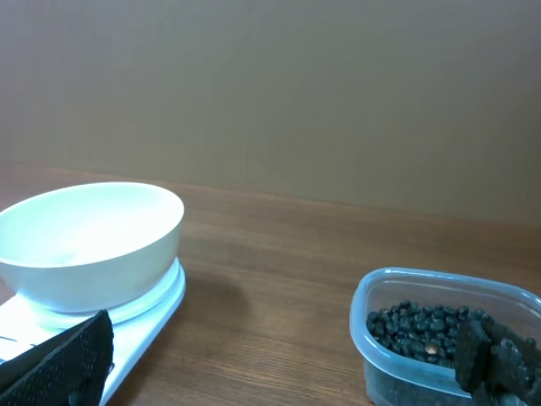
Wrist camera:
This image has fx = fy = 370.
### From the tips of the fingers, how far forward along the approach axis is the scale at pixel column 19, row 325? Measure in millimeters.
Approximately 170 millimeters.

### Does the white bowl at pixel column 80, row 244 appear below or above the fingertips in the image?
In the image, the white bowl at pixel column 80, row 244 is above the fingertips.

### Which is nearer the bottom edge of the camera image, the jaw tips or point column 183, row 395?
Point column 183, row 395 is nearer the bottom of the camera image than the jaw tips.

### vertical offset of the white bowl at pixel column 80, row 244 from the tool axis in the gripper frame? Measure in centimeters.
Move the gripper 13.3 centimeters down.

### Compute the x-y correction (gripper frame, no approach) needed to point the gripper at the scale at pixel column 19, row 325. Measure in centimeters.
It's 23.8 centimeters left and 15.8 centimeters down.

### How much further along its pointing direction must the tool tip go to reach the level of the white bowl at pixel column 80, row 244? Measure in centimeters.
26.5 centimeters.

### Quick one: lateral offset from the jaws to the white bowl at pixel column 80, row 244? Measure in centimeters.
Just about 22.9 centimeters left.

